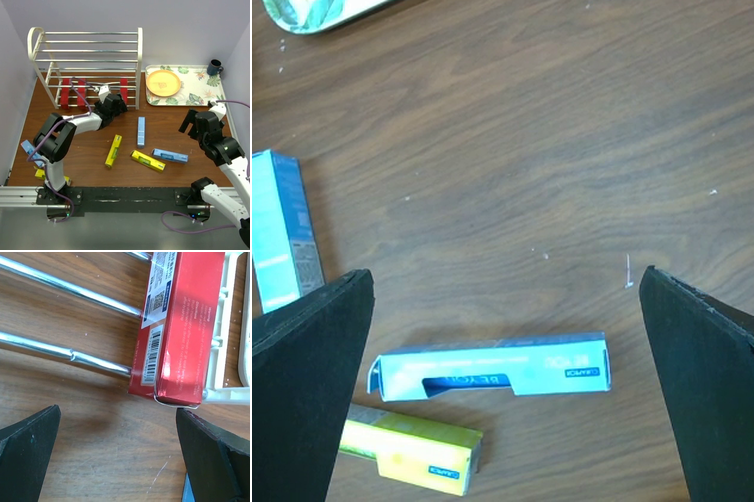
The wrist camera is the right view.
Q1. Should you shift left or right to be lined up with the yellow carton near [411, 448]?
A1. Left.

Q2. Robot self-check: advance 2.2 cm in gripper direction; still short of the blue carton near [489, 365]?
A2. Yes.

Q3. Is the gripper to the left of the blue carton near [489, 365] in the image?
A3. No.

